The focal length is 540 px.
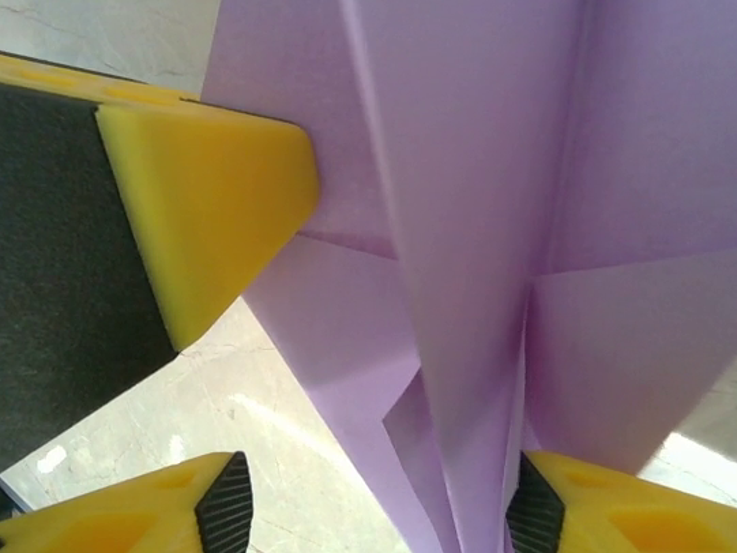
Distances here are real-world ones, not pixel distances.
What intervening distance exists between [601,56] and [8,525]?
0.375 ft

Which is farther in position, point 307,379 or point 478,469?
point 307,379

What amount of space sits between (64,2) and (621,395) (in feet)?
0.633

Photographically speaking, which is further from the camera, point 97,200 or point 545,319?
point 545,319

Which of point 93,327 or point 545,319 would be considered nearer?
point 93,327

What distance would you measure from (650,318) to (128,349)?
88 mm

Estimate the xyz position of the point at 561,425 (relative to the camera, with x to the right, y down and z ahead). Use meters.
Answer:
(0.040, 0.031, 0.110)

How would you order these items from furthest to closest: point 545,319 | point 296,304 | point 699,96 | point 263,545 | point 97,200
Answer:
point 263,545 > point 296,304 > point 545,319 > point 699,96 > point 97,200

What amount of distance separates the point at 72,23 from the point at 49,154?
0.138 m

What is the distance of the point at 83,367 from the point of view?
0.071m

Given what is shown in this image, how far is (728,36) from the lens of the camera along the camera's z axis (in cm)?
8.3

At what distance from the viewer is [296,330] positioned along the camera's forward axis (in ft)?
0.487

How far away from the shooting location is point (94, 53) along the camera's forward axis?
16.6 cm

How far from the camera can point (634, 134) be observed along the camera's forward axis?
0.094m

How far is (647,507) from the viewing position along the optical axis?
0.228 ft

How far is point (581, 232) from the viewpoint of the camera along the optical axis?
102 millimetres

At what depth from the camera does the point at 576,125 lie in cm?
9.8

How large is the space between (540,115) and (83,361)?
83mm

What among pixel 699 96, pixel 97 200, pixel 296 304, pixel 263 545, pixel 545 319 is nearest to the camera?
pixel 97 200

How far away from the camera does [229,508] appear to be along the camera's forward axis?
0.272 ft

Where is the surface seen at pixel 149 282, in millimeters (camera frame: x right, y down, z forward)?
(-29, 1, 71)

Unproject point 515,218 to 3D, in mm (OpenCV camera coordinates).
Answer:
(27, -11, 98)

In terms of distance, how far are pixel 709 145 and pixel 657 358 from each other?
0.039 meters
